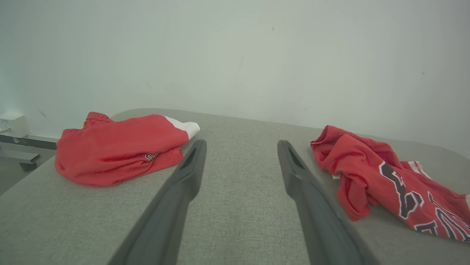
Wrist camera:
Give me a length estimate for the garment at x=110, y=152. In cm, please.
19 cm.
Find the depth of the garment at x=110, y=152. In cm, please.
25 cm.
